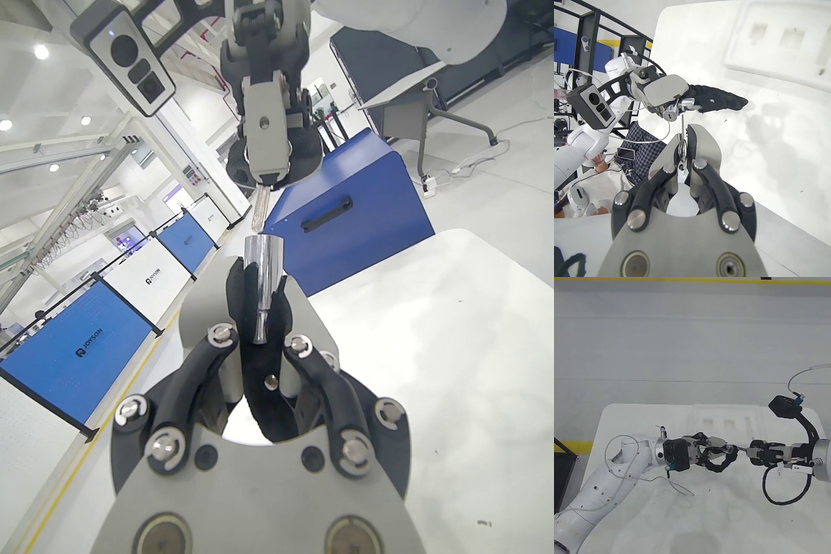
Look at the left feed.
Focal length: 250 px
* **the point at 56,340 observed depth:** 267.0 cm
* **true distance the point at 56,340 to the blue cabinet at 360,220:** 355.4 cm
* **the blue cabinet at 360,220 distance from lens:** 65.5 cm
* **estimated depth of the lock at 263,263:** 12.2 cm
